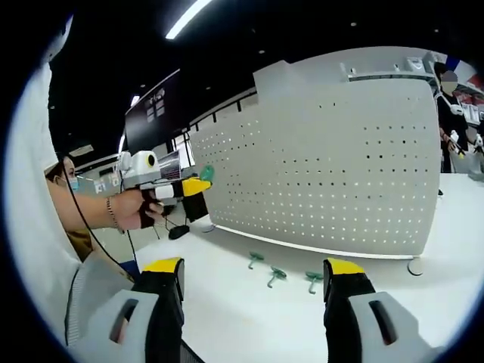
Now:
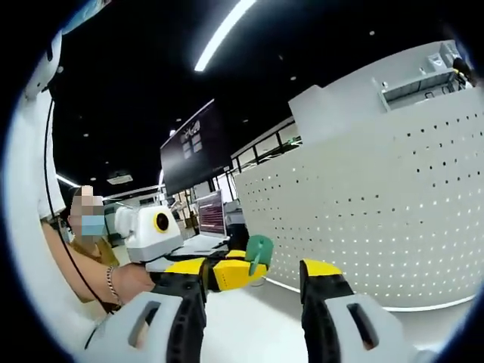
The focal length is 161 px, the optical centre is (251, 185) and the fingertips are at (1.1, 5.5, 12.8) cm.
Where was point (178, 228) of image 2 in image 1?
[158, 167]
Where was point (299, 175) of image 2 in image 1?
[253, 134]
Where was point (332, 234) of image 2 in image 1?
[278, 188]
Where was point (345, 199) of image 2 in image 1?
[292, 160]
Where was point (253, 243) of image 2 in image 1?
[203, 170]
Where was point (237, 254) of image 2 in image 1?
[195, 177]
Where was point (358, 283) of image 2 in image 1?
[306, 232]
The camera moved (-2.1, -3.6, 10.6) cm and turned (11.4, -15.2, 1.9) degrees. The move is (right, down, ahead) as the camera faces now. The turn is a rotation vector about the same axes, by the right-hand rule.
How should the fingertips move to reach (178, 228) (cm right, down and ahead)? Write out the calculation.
Same point in image 1: (158, 167)
Lens distortion: too large to triangulate
Depth ≈ 19.8 cm
Right of the camera ≈ -10.0 cm
Down from the camera ≈ 5.9 cm
Offset = (right, down, depth) - fingertips = (-10.0, 5.9, 19.8) - (1.1, 5.5, 12.8) = (-11.1, 0.4, 7.0) cm
Between the fingers? no
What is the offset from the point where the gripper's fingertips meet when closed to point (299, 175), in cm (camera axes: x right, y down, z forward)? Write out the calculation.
Same point in image 1: (253, 134)
Lens distortion: too large to triangulate
Depth ≈ 31.3 cm
Right of the camera ≈ 9.8 cm
Down from the camera ≈ -2.0 cm
Offset = (right, down, depth) - fingertips = (9.8, -2.0, 31.3) - (1.1, 5.5, 12.8) = (8.7, -7.5, 18.5) cm
Between the fingers? no
